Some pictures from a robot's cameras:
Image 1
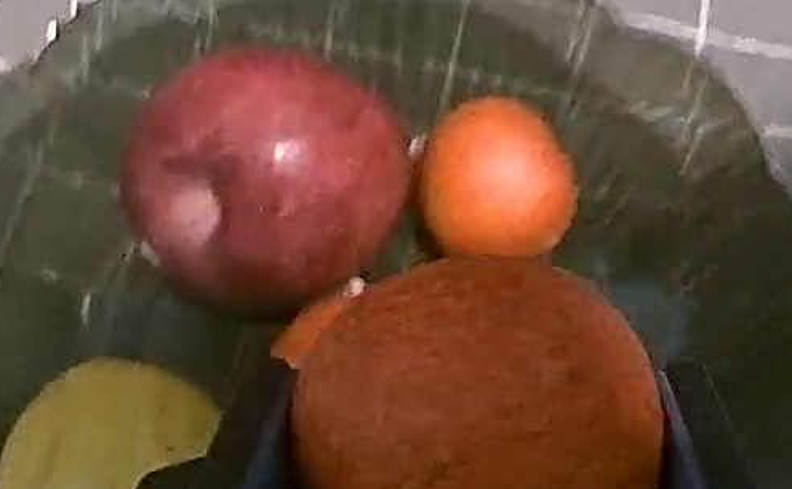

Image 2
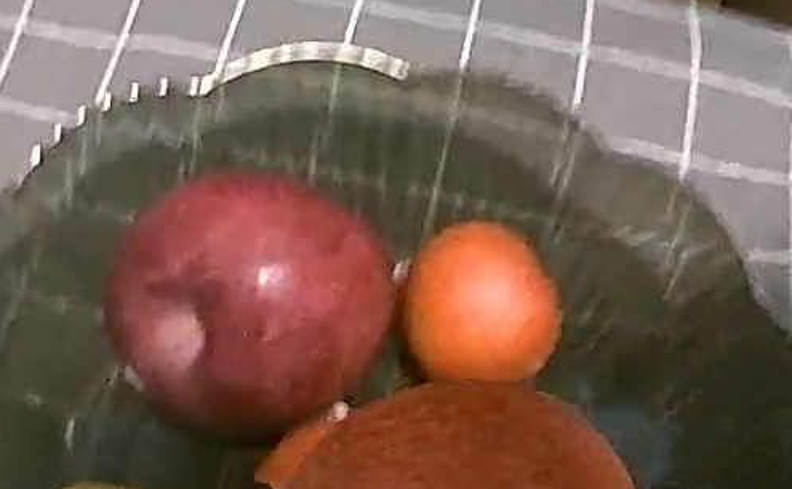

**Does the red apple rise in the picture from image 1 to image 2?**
no

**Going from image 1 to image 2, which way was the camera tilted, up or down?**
up

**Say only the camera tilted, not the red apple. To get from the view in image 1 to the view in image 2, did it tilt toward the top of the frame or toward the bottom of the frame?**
toward the top of the frame

